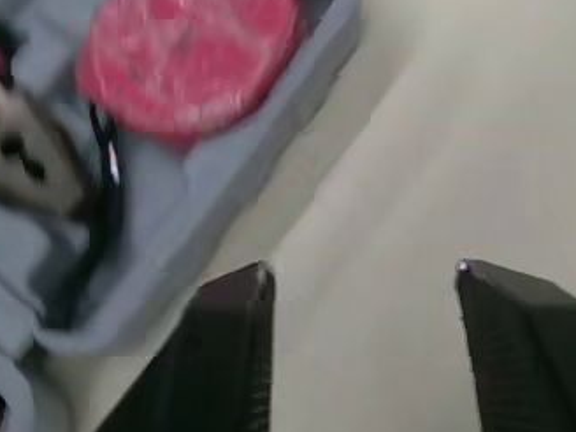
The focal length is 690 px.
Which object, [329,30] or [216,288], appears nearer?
[216,288]

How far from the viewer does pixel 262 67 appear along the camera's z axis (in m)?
0.167

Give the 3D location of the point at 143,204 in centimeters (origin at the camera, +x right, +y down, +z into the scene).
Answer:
(-3.9, -0.3, 18.7)

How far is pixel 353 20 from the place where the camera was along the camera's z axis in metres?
0.173

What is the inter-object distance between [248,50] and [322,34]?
1.9 centimetres

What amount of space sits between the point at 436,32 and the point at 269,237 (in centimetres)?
7.1

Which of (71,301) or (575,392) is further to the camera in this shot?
(71,301)

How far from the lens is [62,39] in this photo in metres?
0.202

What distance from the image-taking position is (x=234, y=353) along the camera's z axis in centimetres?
6.9

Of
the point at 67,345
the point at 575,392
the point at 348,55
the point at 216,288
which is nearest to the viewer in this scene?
the point at 575,392

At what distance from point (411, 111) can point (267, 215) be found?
0.047 metres

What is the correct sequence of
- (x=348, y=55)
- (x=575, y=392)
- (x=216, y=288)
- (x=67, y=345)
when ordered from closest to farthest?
1. (x=575, y=392)
2. (x=216, y=288)
3. (x=67, y=345)
4. (x=348, y=55)

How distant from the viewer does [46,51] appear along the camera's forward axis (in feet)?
0.659

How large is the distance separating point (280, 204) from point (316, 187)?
11 millimetres

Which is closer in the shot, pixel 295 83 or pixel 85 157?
pixel 295 83

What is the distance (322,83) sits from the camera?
181mm

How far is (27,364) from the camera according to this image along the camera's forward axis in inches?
6.70

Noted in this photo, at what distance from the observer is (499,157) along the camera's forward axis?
16.7 centimetres

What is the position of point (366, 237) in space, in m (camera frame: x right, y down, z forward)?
(0.020, 0.006, 0.171)

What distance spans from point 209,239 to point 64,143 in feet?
0.158

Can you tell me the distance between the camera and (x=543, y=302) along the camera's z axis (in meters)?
0.074

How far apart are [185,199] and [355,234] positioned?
0.043 m

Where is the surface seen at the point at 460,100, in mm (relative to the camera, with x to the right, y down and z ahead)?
(45, -30, 175)
